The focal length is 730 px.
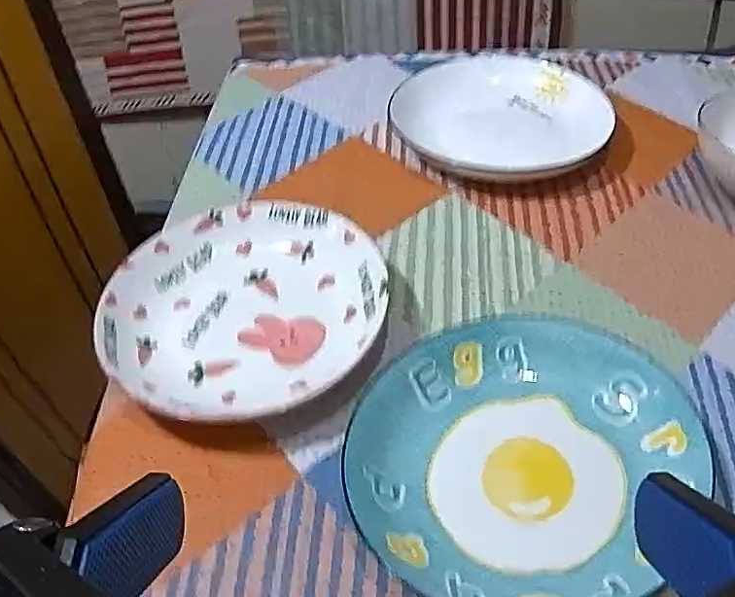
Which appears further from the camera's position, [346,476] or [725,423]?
[725,423]

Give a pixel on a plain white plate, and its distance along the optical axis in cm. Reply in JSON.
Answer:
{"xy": [499, 120], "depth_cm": 65.4}

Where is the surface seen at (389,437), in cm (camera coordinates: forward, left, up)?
(39.9, -1.2, -7.7)

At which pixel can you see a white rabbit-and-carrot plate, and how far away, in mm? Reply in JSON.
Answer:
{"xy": [243, 309], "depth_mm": 496}

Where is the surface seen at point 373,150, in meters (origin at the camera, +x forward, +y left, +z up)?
(0.638, -0.005, 0.132)

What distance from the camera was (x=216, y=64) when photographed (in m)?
1.531

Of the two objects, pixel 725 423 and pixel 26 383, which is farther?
pixel 26 383

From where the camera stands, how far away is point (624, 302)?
48.2 centimetres

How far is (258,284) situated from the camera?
0.512 meters

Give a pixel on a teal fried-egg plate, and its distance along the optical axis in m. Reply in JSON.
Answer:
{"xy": [528, 470], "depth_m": 0.386}

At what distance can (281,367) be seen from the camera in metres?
0.457

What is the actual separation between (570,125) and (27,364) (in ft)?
1.871

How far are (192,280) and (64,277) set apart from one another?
28.7 centimetres

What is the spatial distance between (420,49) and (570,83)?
90.3 centimetres

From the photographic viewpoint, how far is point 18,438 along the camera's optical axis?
0.623m

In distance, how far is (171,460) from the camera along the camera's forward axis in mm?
416

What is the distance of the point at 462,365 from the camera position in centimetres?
43.2

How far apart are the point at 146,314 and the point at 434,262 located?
0.687 ft

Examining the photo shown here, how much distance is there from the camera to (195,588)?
0.356 metres

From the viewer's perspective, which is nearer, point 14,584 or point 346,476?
point 14,584
